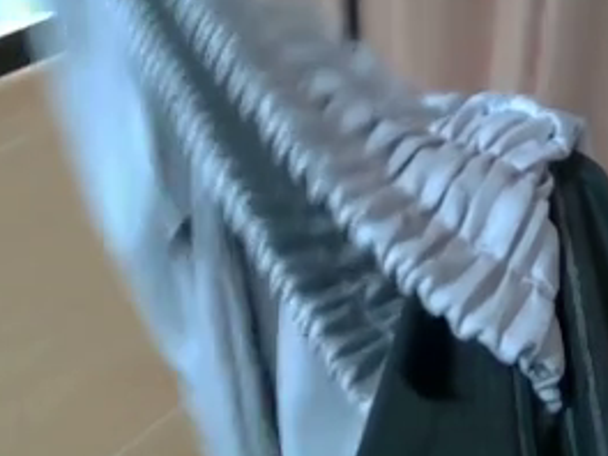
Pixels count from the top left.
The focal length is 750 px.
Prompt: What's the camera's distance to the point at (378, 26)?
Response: Somewhere near 1018 mm.

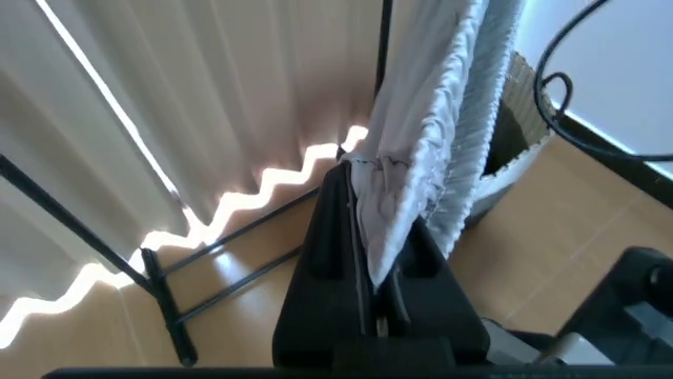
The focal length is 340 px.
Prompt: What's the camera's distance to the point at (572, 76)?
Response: Somewhere near 1279 mm.

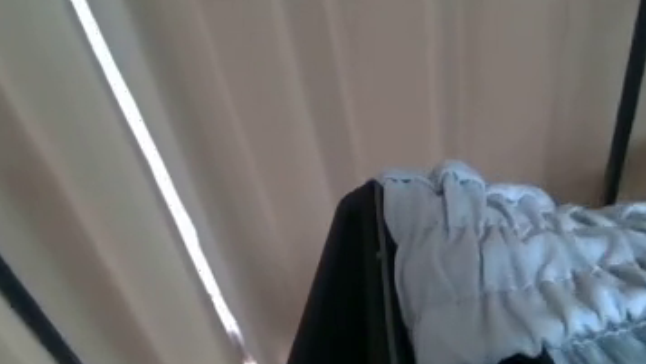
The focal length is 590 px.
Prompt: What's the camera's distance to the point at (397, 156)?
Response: Somewhere near 898 mm.

